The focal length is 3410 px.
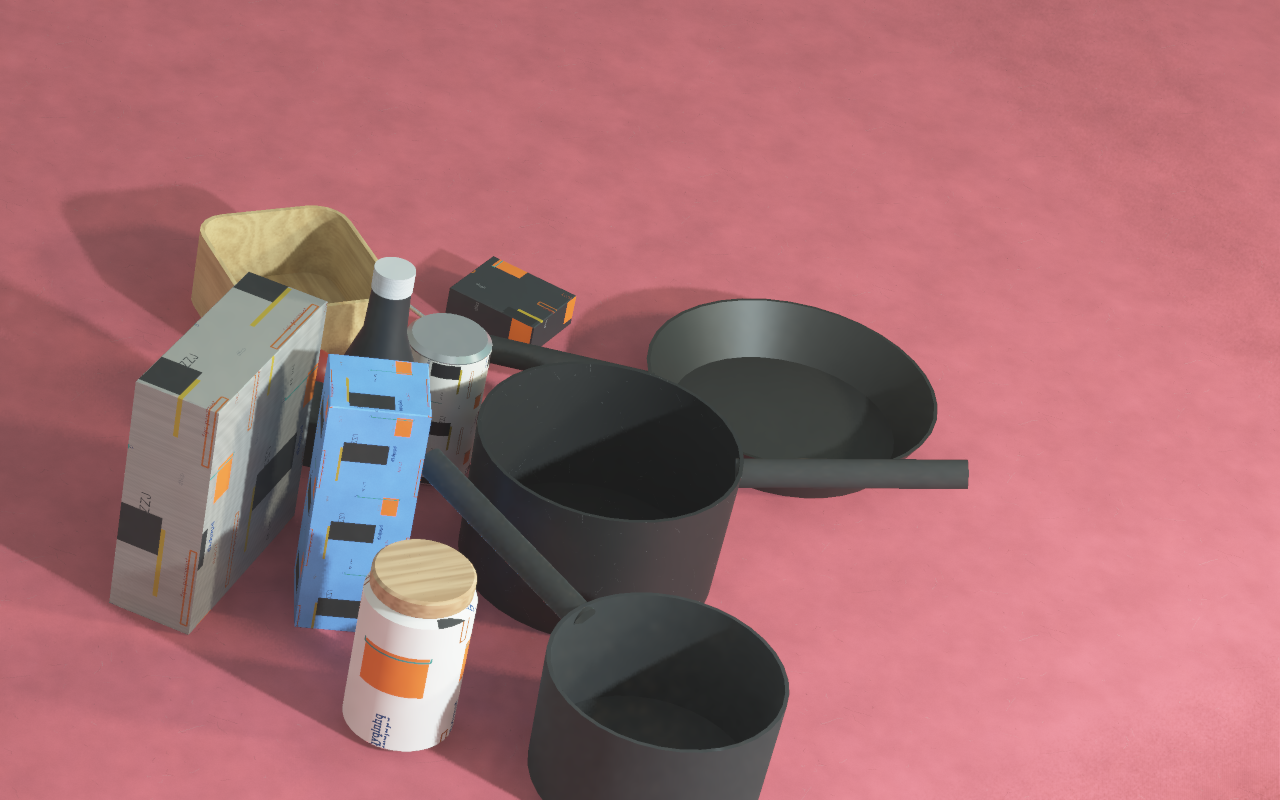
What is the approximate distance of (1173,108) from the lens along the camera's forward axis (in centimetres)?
335.8

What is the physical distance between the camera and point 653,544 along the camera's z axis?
245.5 cm

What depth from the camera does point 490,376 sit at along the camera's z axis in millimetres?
2760

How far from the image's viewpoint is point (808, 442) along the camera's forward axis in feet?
9.049

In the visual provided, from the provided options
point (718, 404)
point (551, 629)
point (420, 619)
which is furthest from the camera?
point (718, 404)

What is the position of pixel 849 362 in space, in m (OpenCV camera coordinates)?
(0.175, -0.031, 2.841)

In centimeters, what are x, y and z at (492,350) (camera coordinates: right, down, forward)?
(-11.6, -3.9, 267.6)

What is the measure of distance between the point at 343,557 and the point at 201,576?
0.331 ft

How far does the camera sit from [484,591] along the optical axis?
8.264 feet

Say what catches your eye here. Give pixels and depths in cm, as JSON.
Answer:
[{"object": "box", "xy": [216, 451], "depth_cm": 233.8}]

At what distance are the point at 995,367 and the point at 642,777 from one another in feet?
2.457

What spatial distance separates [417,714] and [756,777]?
0.236 m

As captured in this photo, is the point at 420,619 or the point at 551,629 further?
the point at 551,629

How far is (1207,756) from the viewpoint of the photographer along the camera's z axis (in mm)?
2524

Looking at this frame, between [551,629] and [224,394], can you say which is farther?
[551,629]

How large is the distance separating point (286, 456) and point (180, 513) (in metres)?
0.139

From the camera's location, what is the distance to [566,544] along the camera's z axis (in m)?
2.452

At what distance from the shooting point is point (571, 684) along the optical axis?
2.419 metres
